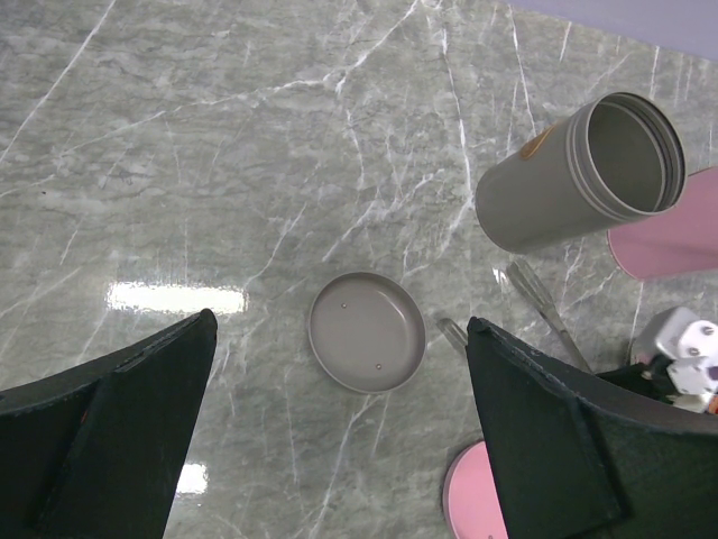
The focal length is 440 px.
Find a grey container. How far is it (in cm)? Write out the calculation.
Position in the image: (557, 185)
Edges: (561, 121), (594, 230)
Size in pixels = √((594 - 561)² + (230 - 121)²) = 114 px
Physical size ≈ 9.6 cm
Distance from the camera = focal length · physical size / size in pixels = 440 · 9.6 / 114 = 37.1 cm
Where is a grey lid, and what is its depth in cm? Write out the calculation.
Position in the image: (367, 331)
Edges: (367, 273), (367, 392)
Size in pixels = 392 - 273 = 119 px
Physical size ≈ 11.0 cm
Distance from the camera = focal length · physical size / size in pixels = 440 · 11.0 / 119 = 40.7 cm
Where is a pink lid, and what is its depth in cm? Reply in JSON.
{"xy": [472, 510], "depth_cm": 41.2}
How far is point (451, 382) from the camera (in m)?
0.438
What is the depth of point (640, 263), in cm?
50.5
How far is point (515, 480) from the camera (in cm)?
10.2
